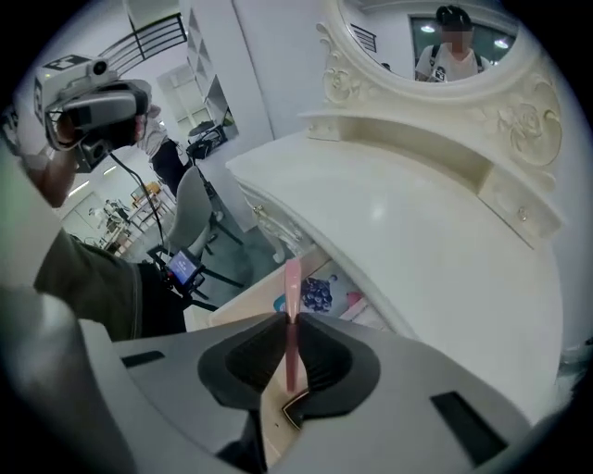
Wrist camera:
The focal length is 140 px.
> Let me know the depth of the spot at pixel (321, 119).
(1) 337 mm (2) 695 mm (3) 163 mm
(1) 337 mm
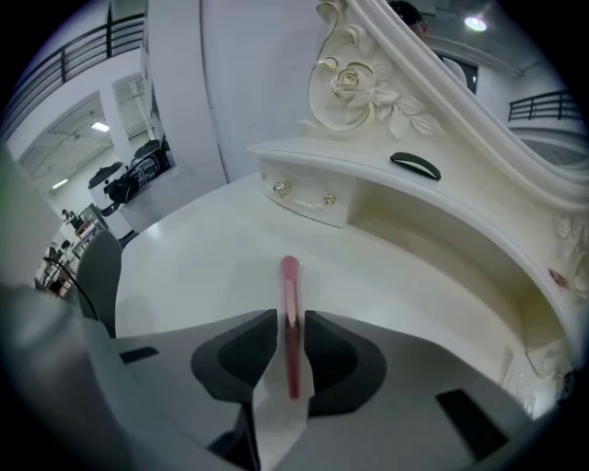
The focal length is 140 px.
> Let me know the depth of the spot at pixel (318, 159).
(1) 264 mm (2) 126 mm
(2) 126 mm
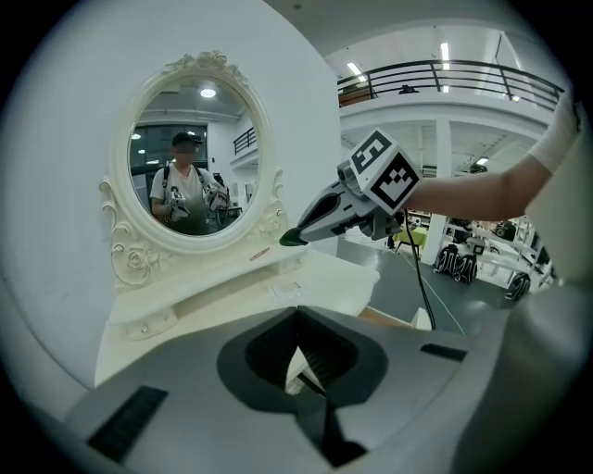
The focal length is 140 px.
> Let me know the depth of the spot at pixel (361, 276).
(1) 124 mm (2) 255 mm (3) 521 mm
(3) 521 mm
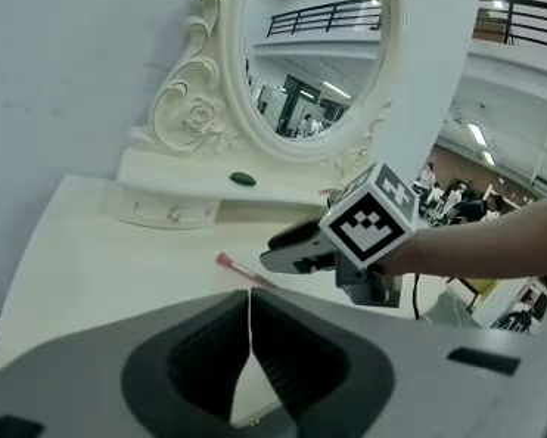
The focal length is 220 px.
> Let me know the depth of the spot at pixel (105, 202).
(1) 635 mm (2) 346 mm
(2) 346 mm
